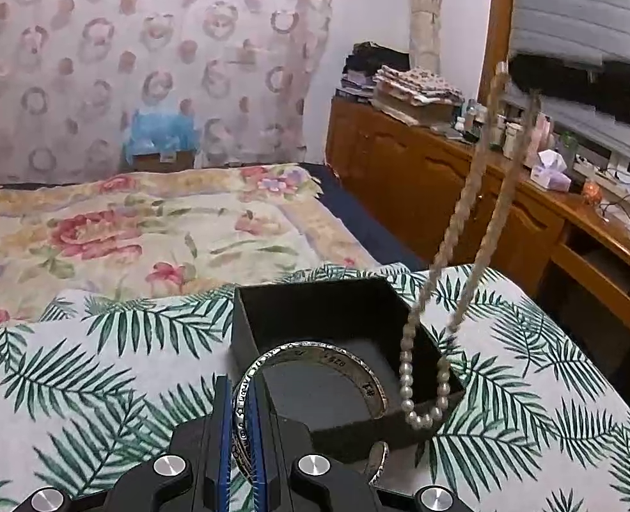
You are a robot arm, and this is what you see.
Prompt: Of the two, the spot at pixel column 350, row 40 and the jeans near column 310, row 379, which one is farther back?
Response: No jeans in view, so I can't say.

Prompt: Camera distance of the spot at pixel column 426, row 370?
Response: It's 0.275 metres away.

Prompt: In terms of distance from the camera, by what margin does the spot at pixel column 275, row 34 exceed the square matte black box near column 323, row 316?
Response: The gap is 1.535 metres.

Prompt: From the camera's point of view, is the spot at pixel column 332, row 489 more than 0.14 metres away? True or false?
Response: false

